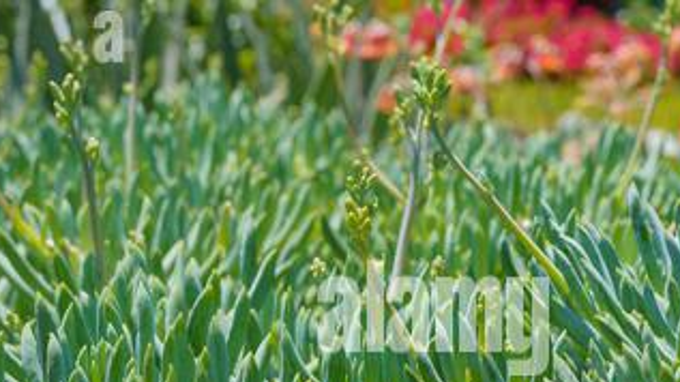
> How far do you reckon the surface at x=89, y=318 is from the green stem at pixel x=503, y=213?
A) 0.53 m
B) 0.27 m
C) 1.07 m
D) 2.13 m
B
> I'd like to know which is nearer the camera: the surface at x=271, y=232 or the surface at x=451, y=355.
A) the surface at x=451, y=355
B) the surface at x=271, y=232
A
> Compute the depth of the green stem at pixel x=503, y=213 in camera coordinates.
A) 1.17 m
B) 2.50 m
A
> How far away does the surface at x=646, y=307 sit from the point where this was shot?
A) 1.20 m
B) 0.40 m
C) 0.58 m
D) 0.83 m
A
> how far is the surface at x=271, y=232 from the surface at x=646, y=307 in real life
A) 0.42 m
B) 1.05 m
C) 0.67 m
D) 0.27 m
A
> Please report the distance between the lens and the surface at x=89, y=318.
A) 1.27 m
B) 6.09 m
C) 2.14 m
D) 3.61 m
A
